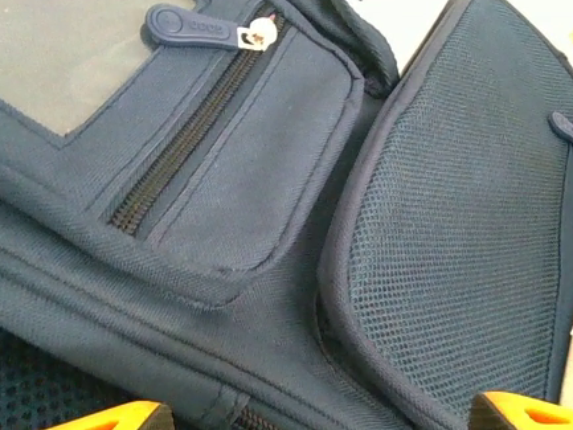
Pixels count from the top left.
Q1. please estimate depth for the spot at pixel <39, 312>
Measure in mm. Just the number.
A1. 117

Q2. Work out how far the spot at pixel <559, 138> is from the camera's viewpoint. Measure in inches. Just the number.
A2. 10.4

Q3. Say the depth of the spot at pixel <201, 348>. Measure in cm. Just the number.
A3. 12.9

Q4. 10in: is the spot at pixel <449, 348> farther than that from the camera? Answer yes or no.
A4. No

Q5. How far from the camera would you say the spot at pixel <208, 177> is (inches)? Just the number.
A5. 6.0

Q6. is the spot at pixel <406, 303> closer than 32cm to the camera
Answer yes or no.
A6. Yes

